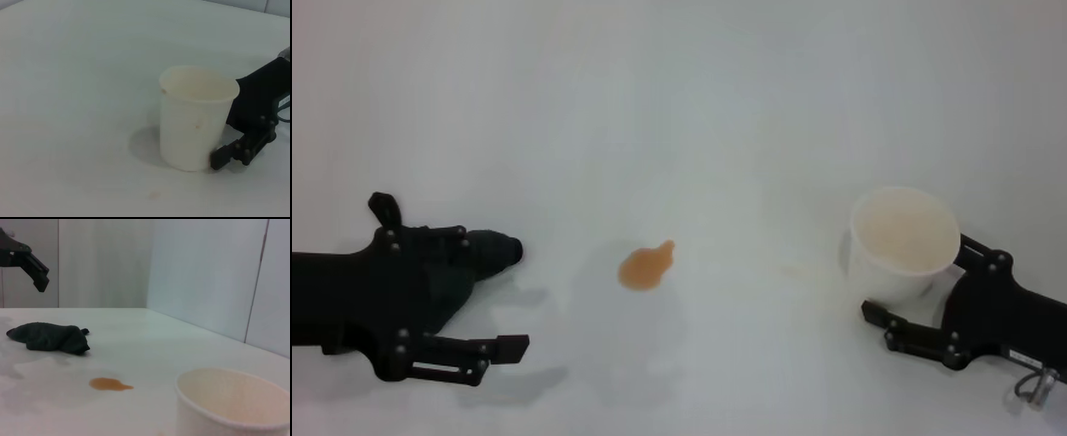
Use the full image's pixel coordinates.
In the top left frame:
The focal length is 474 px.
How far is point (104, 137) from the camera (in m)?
0.475
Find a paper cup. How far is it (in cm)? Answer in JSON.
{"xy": [195, 118], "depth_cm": 39.9}
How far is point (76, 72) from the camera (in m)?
0.594
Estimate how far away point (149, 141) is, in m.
0.478
